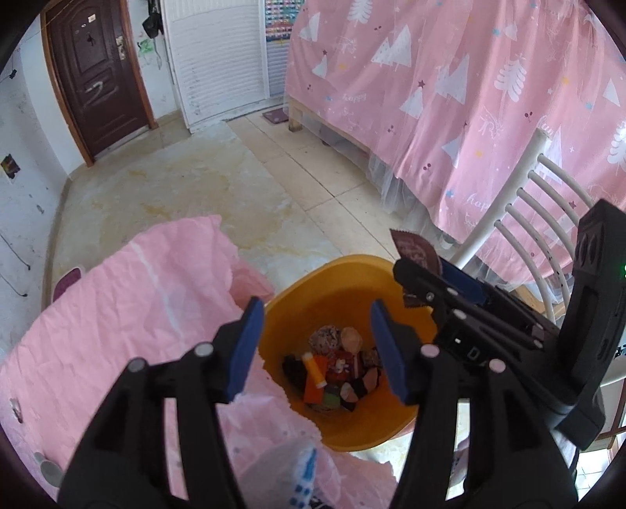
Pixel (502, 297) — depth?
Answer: 13.4 cm
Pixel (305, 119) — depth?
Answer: 149.9 cm
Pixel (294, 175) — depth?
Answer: 136.1 cm
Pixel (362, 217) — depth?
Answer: 119.5 cm
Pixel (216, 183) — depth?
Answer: 131.8 cm
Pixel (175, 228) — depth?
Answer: 19.8 cm
